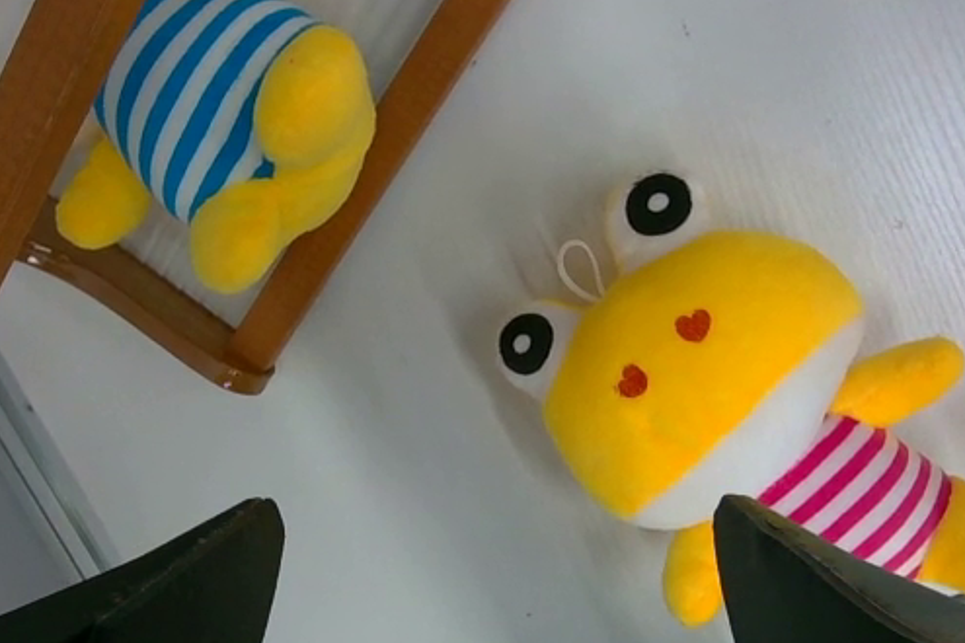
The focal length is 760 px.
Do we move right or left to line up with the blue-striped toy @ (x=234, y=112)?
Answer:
Aligning the TCP with the blue-striped toy @ (x=234, y=112) requires a shift to the left.
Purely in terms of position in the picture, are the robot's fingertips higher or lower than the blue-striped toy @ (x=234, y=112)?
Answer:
In the picture, the robot's fingertips appear lower than the blue-striped toy @ (x=234, y=112).
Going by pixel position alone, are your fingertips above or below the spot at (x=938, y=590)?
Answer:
The fingertips appear above the spot at (x=938, y=590) in the image.
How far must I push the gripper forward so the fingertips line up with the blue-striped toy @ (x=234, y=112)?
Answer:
The blue-striped toy @ (x=234, y=112) lies ahead of the gripper tips, along the gripper axis, by 14.7 centimetres.
